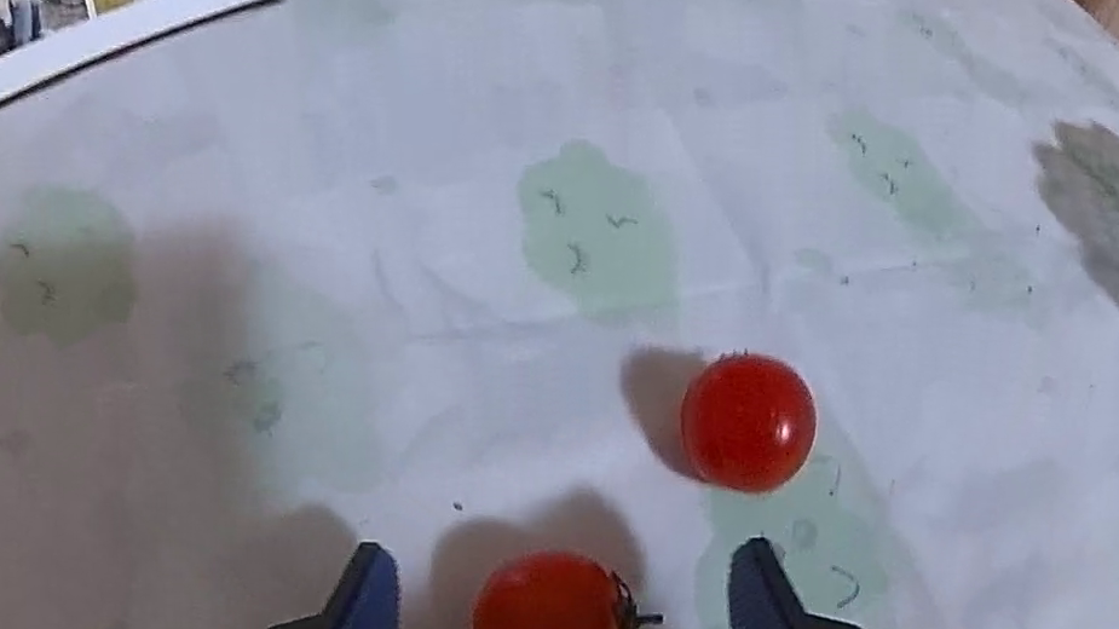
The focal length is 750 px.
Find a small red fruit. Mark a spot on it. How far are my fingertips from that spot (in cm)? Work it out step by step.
Where the fingertips would meet: at (562, 559), depth ≈ 13.1 cm
Small red fruit: at (749, 415), depth ≈ 14.6 cm
Ahead = object depth − fingertip depth = 14.6 − 13.1 = 1.5 cm
Right of the fingertips ≈ 3.7 cm
Down from the fingertips ≈ -2.5 cm
Distance = √(ahead² + right² + down²) = √(1.5² + 3.7² + (-2.5)²) = 4.7 cm
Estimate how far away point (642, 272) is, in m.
0.195
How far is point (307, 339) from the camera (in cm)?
16.8
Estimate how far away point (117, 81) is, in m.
0.225
